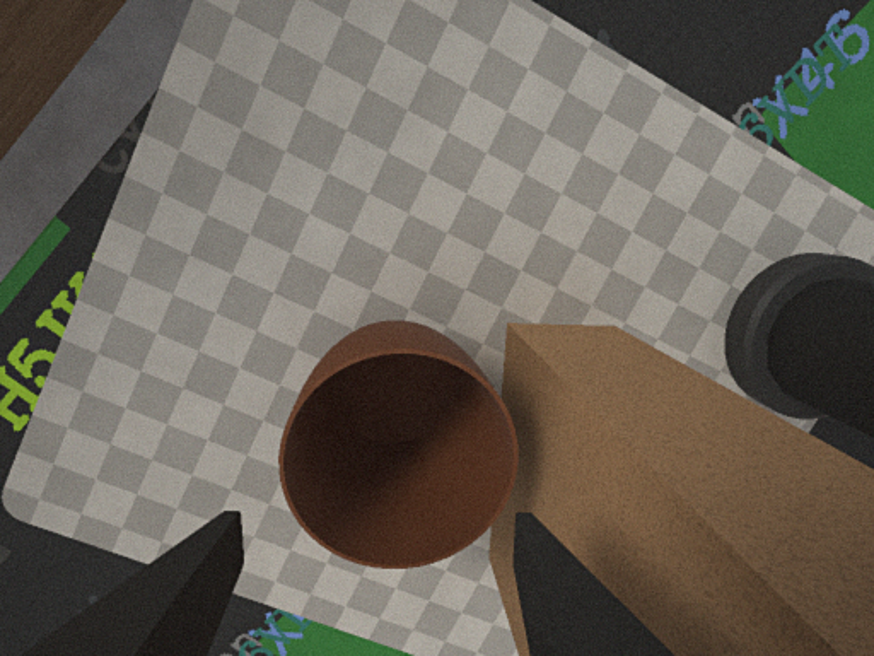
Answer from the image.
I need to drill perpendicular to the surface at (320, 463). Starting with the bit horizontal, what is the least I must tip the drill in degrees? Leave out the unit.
6

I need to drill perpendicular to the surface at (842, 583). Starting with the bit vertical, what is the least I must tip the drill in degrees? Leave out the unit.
90

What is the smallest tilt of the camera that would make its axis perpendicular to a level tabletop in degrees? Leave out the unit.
14

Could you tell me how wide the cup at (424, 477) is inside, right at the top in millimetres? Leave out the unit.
85

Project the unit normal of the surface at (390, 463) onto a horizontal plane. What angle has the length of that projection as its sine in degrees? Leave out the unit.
78

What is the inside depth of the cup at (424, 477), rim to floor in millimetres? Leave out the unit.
90

